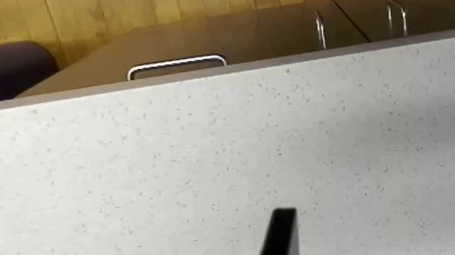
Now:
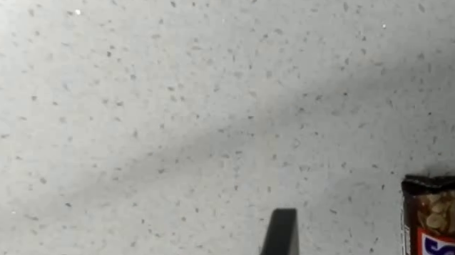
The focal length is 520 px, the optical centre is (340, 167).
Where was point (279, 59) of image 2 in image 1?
[272, 203]
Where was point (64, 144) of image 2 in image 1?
[148, 217]
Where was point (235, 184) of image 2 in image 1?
[232, 254]
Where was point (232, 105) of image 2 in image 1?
[242, 218]
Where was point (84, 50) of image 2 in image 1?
[175, 178]
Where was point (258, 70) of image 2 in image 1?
[260, 206]
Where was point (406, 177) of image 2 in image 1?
out of view
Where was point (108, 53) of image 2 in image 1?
[187, 182]
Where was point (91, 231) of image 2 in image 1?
out of view
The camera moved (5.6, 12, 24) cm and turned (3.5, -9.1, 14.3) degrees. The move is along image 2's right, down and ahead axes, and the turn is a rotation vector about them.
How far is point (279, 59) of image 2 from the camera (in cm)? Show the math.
Match in image 1: (272, 203)
Lens distortion: small
Without the rotation = (272, 203) rotated by (-3.5, 9.1, -14.3) degrees = (369, 240)
Shift in y = 240 - 59 = 181 px
Pixels from centre = 240 - 167 = 73 px
Depth = (focal length * move down - pixels from centre * move ahead) / shift = (520 * 12 - 73 * 24) / 181 = (6240 - 1752) / 181 = 4488 / 181 = 24.8 cm
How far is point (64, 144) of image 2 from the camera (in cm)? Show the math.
Match in image 1: (148, 217)
Lens distortion: small
Without the rotation = (148, 217) rotated by (-3.5, 9.1, -14.3) degrees = (256, 281)
Shift in x = 256 - 64 = 192 px
Pixels from centre = 256 - 340 = -84 px
Depth = (focal length * move right - pixels from centre * move ahead) / shift = (520 * 5.6 - (-84) * 24) / 192 = (2912 - (-2016)) / 192 = 4928 / 192 = 25.7 cm
